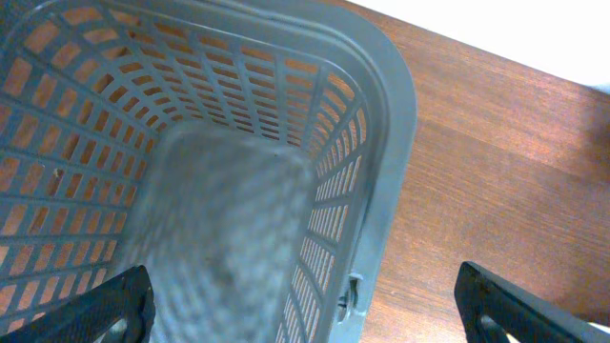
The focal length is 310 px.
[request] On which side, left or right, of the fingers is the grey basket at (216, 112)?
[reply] left
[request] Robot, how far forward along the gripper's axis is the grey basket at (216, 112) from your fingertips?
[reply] 31.0 centimetres
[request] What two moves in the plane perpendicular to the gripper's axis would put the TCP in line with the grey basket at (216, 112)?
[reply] left: 11.2 centimetres, down: 3.1 centimetres
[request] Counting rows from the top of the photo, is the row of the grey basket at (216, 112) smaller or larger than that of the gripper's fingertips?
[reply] smaller
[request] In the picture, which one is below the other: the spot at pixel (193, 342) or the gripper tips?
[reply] the spot at pixel (193, 342)
